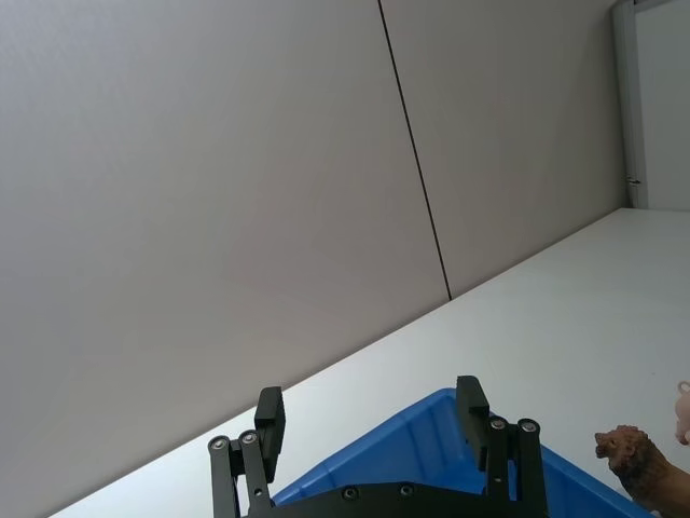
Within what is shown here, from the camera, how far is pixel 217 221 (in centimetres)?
48.5

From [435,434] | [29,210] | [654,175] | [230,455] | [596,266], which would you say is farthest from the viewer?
[654,175]

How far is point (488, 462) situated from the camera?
0.152 m

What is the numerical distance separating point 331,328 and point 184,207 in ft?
0.801

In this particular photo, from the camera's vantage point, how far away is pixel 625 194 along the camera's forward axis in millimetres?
782

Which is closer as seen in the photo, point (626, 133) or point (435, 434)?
point (435, 434)

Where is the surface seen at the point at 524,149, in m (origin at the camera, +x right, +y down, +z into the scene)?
(0.278, -0.161, 0.662)

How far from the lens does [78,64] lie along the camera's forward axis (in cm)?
40.4

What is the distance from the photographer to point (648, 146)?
705 millimetres

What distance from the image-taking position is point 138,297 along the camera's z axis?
0.456 m

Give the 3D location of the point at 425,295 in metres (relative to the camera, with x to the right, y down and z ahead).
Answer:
(0.117, 0.063, 0.636)

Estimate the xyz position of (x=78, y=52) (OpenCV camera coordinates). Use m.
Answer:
(-0.257, -0.192, 0.403)

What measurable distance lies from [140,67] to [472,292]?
0.518 metres

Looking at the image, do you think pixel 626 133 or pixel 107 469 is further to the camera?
pixel 626 133

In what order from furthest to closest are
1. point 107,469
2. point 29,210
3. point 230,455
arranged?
point 107,469
point 29,210
point 230,455

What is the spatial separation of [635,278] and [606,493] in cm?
41.3

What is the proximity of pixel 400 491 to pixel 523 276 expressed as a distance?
1.897 ft

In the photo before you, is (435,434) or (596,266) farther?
(596,266)

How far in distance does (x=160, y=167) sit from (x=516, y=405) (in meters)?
0.441

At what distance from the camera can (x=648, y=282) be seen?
0.550 meters

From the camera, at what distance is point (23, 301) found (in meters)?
0.407

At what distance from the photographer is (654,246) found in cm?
62.9

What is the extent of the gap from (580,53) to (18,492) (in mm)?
934
